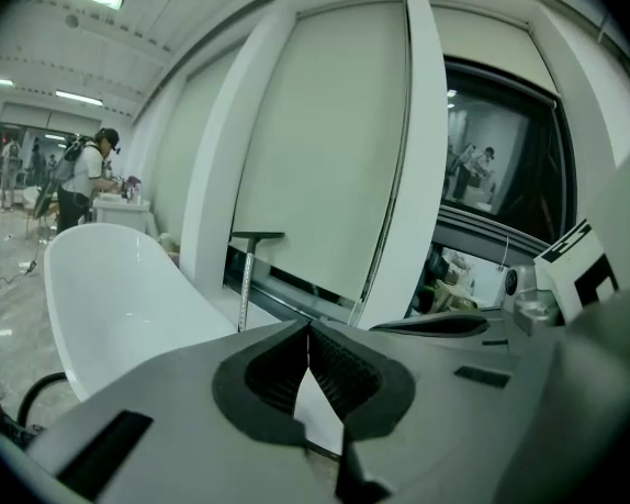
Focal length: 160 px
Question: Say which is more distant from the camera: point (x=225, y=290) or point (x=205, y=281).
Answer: Point (x=225, y=290).

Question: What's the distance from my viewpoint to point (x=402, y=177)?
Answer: 13.8 inches.

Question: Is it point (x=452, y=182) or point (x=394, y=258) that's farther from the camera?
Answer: Point (x=452, y=182).

